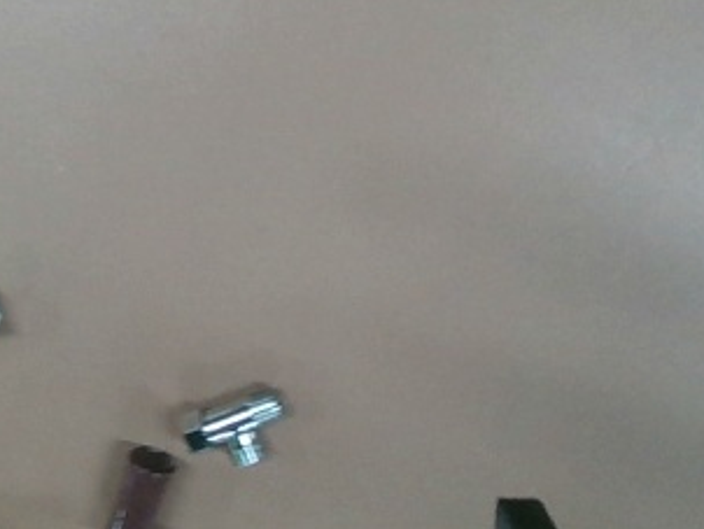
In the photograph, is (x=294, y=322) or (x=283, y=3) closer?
(x=283, y=3)

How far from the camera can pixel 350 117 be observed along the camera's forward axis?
1.671 feet

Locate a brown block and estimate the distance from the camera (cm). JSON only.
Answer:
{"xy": [141, 502], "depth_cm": 53.6}

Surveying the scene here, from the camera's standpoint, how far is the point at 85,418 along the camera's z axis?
544 millimetres

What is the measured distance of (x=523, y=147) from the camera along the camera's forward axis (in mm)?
520

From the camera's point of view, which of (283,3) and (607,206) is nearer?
(283,3)

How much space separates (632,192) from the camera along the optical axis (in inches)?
20.88

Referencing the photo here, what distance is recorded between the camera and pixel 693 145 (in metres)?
0.525

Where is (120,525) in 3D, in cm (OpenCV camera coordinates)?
(-13.8, 15.5, 53.7)

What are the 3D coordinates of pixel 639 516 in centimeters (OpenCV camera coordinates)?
(17.6, 15.5, 58.1)

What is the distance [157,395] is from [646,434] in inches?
11.70

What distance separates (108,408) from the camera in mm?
544

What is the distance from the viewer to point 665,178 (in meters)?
0.529

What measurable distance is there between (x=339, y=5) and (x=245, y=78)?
6.5 cm

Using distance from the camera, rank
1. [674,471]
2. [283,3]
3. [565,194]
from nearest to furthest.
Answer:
[283,3] < [565,194] < [674,471]

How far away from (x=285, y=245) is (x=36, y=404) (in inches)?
7.12

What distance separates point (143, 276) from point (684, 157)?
0.319 metres

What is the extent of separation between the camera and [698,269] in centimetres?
54.4

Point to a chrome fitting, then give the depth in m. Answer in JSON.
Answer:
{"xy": [234, 425], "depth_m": 0.532}
